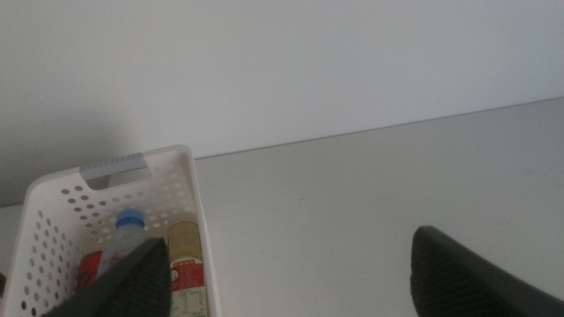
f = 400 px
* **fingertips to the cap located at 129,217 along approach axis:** 33 centimeters.
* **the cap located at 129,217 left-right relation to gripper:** Left.
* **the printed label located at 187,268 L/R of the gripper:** Left.
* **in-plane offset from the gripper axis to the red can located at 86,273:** Left 23 centimeters, then down 23 centimeters.
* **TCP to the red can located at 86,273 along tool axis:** 29 centimeters.
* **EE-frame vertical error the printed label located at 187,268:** Down 21 centimeters.
